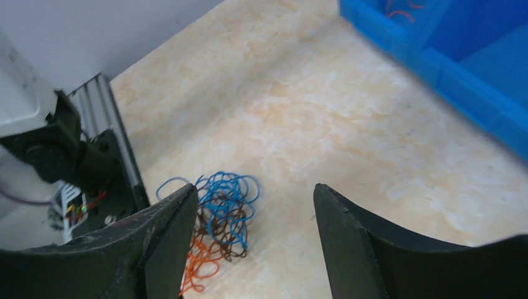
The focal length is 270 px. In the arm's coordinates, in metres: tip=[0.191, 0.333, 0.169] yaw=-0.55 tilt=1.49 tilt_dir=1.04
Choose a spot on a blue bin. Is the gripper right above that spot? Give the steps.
Blue bin: pixel (457, 40)
Going straight down, the gripper lands at: (306, 256)
Gap right in the image ≈ 0.197 m
Gap up in the image ≈ 0.198 m
Image right, in the arm's axes = (cos(yaw), sin(yaw)) = (cos(-0.55), sin(-0.55)) = (0.853, -0.523)
Image up, in the arm's axes = (-sin(yaw), cos(yaw)) = (0.523, 0.853)
Move = gap right * image right + gap up * image up = 0.197 * (0.853, -0.523) + 0.198 * (0.523, 0.853) = (0.272, 0.066) m
Target = tip + move = (0.191, 0.333) + (0.272, 0.066) = (0.463, 0.399) m
Distance to move = sqrt(0.272^2 + 0.066^2) = 0.280 m
Lined up (within 0.02 m)? 0.280 >= 0.02, so no
